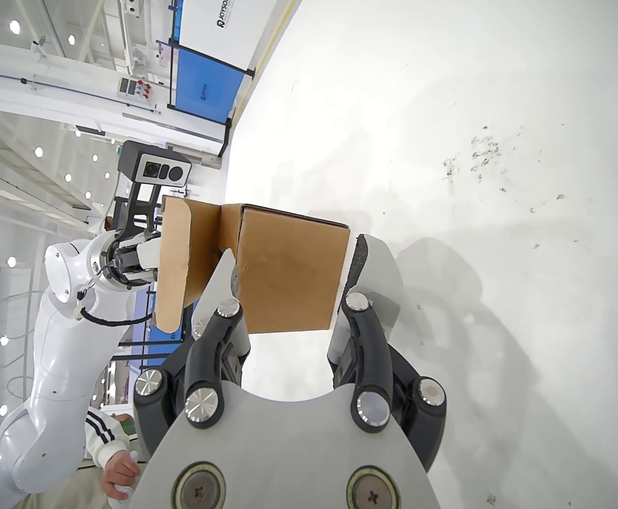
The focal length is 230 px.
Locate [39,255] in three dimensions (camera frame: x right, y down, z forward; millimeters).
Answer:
(-4383, -8, 3783)

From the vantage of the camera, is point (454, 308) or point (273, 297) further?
point (273, 297)

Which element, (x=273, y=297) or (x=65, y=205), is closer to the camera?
(x=273, y=297)

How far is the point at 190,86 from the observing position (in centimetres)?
308.6

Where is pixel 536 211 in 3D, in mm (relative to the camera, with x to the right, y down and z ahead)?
(86, -15, 76)

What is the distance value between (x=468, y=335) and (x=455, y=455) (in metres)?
0.05

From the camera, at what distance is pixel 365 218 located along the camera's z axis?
0.16 meters

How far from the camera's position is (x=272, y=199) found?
12.59 inches

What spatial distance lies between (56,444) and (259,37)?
363.5 cm

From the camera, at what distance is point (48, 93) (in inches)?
102.66

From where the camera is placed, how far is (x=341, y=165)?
186 mm

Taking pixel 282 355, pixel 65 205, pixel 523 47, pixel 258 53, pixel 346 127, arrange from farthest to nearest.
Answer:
pixel 65 205 > pixel 258 53 > pixel 282 355 > pixel 346 127 > pixel 523 47

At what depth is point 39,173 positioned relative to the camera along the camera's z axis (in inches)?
133.14

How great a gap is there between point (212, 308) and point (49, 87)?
178.60 inches

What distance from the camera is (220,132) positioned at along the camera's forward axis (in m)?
3.75

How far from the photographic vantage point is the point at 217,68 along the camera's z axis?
288.2cm

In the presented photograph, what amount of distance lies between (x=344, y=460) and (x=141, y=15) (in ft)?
17.09

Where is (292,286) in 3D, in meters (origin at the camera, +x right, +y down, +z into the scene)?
(-0.003, 0.021, 0.151)

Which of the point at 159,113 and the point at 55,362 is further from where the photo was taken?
the point at 159,113

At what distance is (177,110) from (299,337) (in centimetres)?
446.0

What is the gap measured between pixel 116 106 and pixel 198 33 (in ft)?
5.34

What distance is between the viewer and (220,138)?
371.1cm

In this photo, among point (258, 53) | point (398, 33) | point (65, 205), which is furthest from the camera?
point (65, 205)
